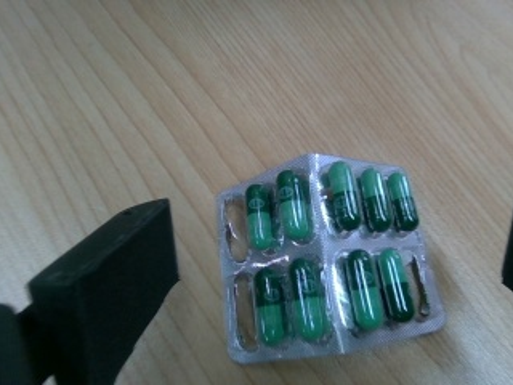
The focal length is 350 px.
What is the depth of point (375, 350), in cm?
11.0
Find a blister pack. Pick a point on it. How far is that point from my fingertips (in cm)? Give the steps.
Where the fingertips would meet: pixel (334, 212), depth ≈ 11.2 cm
Blister pack: pixel (331, 255), depth ≈ 9.7 cm
Ahead = object depth - fingertip depth = 9.7 - 11.2 = -1.5 cm
Right of the fingertips ≈ -0.2 cm
Down from the fingertips ≈ 1.1 cm
Straight-line distance = √(ahead² + right² + down²) = √((-1.5)² + (-0.2)² + 1.1²) = 1.9 cm
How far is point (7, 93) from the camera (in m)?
0.140
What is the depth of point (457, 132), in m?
0.138
